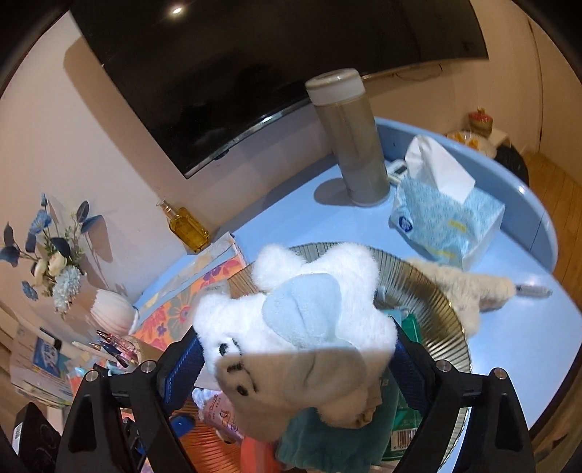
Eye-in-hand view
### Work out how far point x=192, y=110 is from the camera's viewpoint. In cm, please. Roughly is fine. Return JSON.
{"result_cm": 24}

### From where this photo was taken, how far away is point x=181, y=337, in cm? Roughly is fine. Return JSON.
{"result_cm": 33}

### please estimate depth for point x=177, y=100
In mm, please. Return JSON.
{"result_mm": 222}

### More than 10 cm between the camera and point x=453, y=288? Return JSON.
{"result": true}

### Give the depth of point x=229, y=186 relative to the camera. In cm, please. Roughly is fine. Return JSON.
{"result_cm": 44}

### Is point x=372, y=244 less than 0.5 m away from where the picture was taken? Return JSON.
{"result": true}

